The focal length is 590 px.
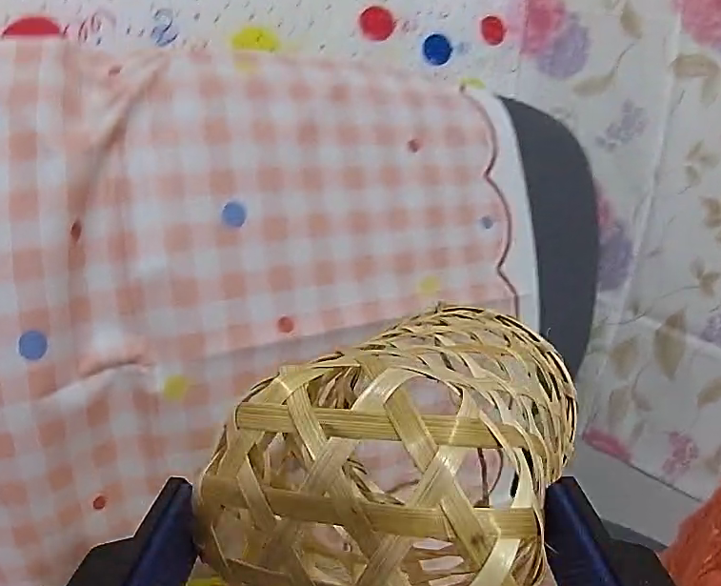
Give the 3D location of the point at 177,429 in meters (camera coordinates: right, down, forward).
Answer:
(-0.106, 0.077, 0.320)

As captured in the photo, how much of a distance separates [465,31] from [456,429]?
2.162 feet

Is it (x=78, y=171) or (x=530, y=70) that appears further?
(x=530, y=70)

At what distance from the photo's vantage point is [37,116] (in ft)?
0.839

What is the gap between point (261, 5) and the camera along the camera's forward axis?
480 mm

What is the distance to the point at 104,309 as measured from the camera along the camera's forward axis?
0.288 metres

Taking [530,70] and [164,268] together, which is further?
[530,70]

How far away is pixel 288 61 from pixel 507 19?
1.487 ft

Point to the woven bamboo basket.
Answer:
(384,500)

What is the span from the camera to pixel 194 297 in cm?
31.4

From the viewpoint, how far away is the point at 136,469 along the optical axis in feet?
1.037

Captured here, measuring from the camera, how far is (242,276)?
0.330 m

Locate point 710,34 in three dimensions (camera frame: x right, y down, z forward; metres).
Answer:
(0.394, -0.302, 0.536)

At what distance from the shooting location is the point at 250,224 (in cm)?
33.3

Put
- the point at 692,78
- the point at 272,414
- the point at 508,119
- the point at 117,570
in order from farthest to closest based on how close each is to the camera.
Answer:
the point at 692,78, the point at 508,119, the point at 272,414, the point at 117,570

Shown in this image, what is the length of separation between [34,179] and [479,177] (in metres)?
0.306

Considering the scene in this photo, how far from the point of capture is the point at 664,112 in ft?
1.959

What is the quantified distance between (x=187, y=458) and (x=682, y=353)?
0.557m
